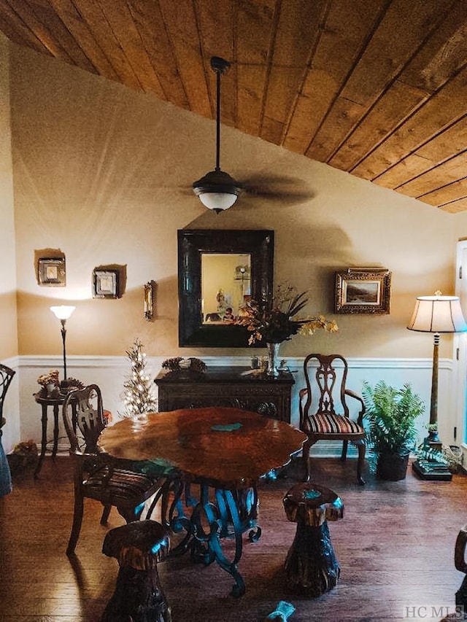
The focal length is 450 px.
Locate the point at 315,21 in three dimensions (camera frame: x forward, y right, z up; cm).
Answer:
(203, 37, 131)

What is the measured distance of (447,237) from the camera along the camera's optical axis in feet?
13.7

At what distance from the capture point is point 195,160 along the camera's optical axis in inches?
164

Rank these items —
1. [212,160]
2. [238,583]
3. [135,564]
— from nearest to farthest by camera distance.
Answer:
1. [135,564]
2. [238,583]
3. [212,160]

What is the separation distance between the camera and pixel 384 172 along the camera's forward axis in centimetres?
372

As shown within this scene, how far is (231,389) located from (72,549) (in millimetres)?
1625

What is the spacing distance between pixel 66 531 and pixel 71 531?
194mm

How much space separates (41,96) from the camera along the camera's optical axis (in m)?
4.12

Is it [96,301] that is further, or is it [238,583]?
[96,301]

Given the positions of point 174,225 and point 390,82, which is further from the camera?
point 174,225

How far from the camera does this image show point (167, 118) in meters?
4.13

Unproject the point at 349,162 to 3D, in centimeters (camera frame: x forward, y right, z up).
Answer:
(384, 99, 127)

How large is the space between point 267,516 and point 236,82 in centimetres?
307

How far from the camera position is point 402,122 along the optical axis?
271 centimetres

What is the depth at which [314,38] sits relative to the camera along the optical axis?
2166 mm

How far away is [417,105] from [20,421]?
423cm

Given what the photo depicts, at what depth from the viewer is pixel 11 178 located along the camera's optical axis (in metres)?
4.18

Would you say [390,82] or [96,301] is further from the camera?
[96,301]

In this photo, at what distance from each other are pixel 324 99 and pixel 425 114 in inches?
24.4

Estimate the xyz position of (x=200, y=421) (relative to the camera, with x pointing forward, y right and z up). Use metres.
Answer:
(2.93, -0.22, -0.72)

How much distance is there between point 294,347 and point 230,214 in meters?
1.40

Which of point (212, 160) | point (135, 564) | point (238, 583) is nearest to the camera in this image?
point (135, 564)

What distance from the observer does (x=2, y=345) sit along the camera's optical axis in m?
4.05
